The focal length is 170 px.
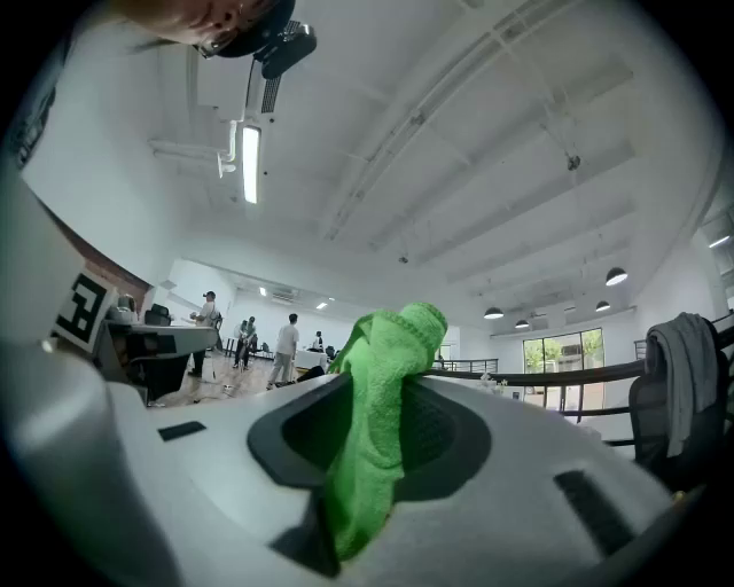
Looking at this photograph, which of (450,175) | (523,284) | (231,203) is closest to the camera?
(450,175)

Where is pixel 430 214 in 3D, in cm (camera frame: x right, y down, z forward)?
(113.0, -134.1, 291.3)

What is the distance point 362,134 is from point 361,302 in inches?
125.82

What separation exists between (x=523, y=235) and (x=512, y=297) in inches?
118.09

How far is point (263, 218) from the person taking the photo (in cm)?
319.7

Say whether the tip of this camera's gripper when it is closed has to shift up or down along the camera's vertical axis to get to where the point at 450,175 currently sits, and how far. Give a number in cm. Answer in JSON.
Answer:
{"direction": "up", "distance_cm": 175.5}

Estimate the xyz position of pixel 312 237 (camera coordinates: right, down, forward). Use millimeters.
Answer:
(-1276, -1133, 3692)

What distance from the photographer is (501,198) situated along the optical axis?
93.54 inches

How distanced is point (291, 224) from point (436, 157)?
3.00 m

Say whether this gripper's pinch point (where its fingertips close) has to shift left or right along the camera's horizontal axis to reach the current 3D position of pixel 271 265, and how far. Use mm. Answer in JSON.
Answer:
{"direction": "left", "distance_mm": 1965}

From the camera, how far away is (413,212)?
9.935 feet

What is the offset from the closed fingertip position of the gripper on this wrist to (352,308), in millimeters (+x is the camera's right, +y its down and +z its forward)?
(-631, 768, 6520)

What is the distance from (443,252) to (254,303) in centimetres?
675.5

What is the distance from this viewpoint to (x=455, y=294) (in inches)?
215.07

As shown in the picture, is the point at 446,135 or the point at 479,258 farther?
the point at 479,258

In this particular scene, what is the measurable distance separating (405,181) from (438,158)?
0.62m

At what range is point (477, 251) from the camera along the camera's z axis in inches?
149.00

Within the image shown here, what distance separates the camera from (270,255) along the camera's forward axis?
320.2cm

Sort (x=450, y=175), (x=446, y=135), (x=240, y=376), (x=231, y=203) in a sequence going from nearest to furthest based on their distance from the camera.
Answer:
1. (x=446, y=135)
2. (x=450, y=175)
3. (x=231, y=203)
4. (x=240, y=376)

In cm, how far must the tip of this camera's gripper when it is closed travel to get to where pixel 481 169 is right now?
296.5

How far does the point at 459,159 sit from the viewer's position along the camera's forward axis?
192.0 centimetres

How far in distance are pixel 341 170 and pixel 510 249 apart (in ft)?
13.40

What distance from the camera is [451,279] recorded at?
4.96m

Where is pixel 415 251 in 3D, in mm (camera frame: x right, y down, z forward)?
(1203, -937, 4283)

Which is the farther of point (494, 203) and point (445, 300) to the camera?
point (445, 300)

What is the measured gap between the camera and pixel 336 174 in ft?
7.56

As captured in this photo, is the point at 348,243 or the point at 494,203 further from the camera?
the point at 348,243
